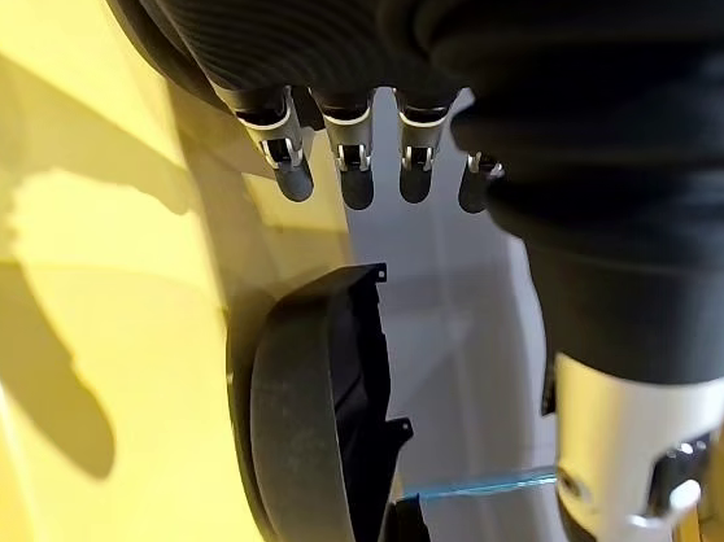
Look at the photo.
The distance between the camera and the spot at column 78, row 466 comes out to 11.0 centimetres.
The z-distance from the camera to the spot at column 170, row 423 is 14.4 centimetres.
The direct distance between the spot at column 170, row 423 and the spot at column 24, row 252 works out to 7.1 centimetres.
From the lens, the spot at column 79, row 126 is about 13.9 centimetres away.
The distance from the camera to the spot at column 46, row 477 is 10.1 centimetres.
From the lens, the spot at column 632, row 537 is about 6.8 centimetres away.
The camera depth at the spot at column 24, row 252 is 11.0 centimetres.
